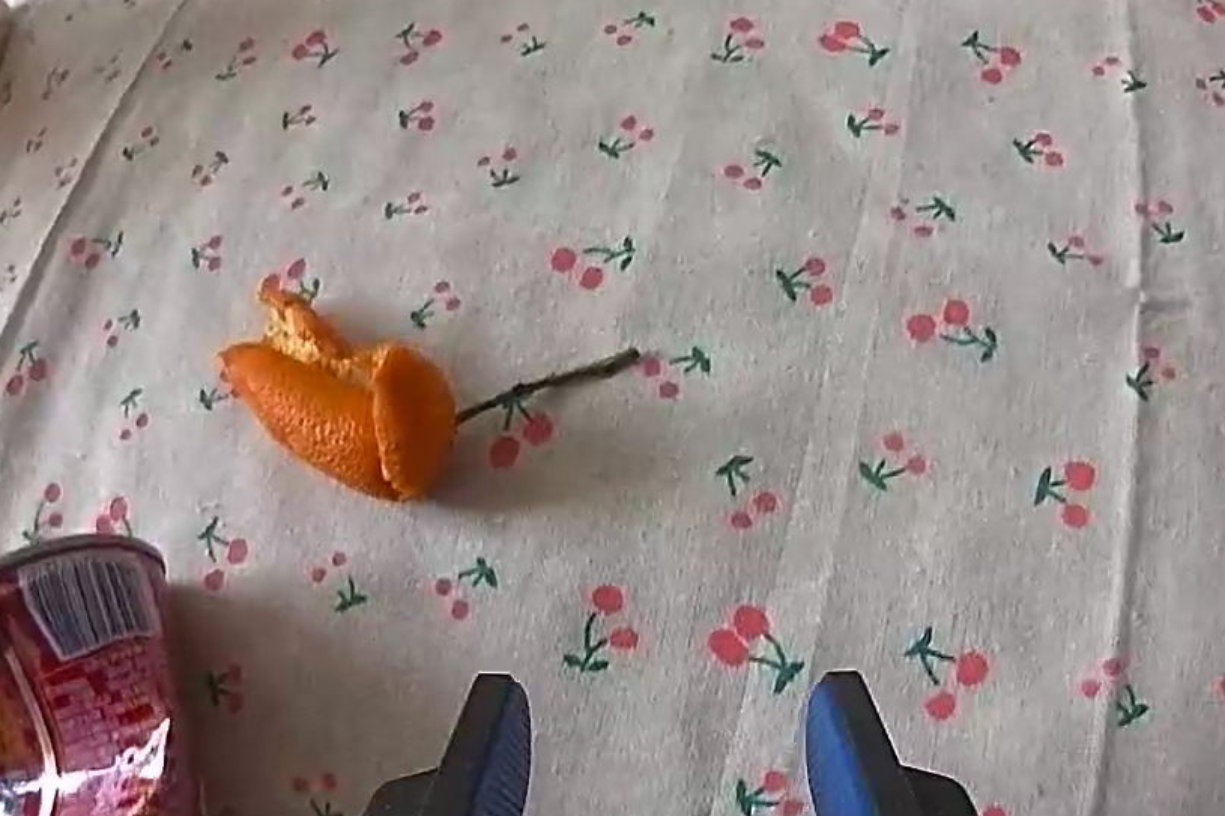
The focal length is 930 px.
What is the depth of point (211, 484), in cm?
19.6
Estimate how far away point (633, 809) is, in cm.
15.9
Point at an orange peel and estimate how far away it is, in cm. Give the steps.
Position in the image: (350, 409)
Edge pixels: (305, 465), (366, 344)
Size in the image = √((366 - 305)² + (465 - 344)²) = 136 px
Real size ≈ 2.8 cm
Distance from the camera = focal length × real size / size in the image = 930 × 2.8 / 136 = 19.1 cm
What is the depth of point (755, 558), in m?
0.172
